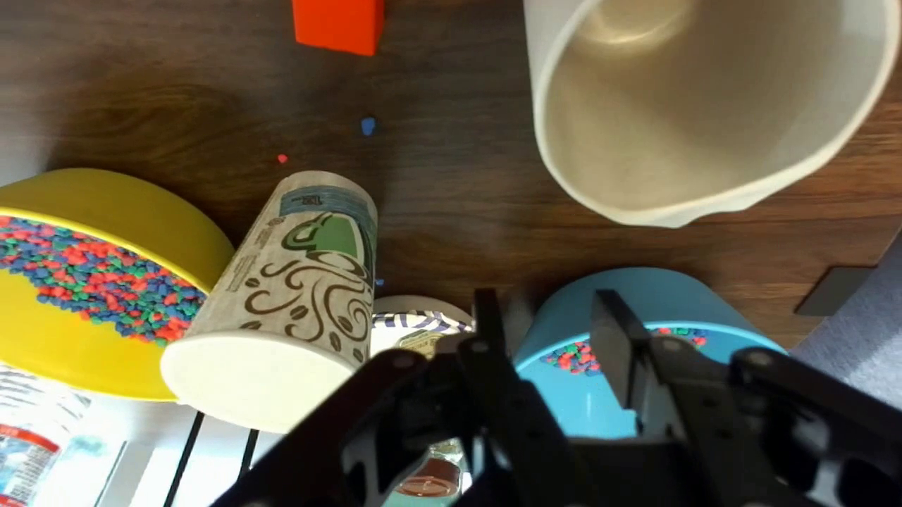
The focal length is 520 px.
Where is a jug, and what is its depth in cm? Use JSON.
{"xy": [662, 105], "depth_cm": 17.9}
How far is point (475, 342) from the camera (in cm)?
12.9
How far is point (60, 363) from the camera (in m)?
0.339
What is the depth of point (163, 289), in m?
0.320
